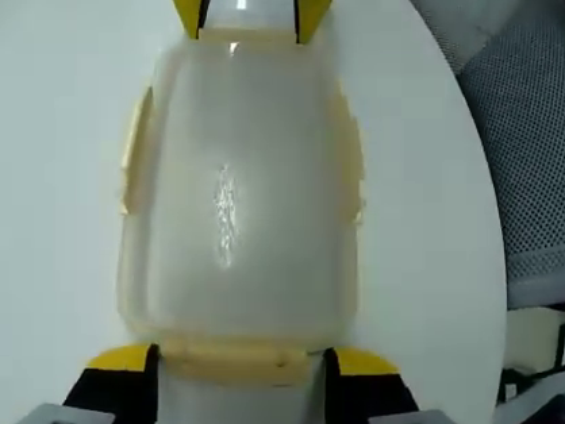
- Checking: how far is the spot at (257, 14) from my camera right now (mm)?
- 179 millimetres
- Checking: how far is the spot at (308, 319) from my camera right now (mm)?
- 127 millimetres
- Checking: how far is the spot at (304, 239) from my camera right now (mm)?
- 137 millimetres
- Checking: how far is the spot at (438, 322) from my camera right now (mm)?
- 136 millimetres
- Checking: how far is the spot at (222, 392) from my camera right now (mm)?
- 113 millimetres
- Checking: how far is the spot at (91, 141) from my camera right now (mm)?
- 136 millimetres
